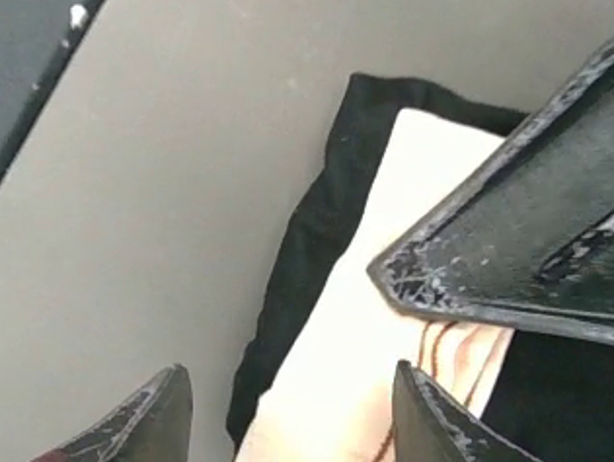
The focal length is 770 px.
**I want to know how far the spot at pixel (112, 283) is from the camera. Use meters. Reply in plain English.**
The scene depth at the spot at pixel (112, 283) is 0.172 meters.

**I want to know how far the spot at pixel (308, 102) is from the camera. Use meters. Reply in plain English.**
The image puts the spot at pixel (308, 102) at a depth of 0.175 meters.

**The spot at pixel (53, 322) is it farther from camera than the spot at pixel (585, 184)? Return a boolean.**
true

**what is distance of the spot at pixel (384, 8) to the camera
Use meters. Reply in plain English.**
In camera coordinates, the spot at pixel (384, 8) has a depth of 0.176 meters.

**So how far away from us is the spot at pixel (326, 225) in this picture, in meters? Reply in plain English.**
From the viewpoint of this photo, the spot at pixel (326, 225) is 0.174 meters away.

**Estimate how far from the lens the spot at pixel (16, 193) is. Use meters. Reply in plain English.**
The image puts the spot at pixel (16, 193) at a depth of 0.166 meters.

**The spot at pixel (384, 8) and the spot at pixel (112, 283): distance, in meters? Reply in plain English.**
The distance from the spot at pixel (384, 8) to the spot at pixel (112, 283) is 0.087 meters.

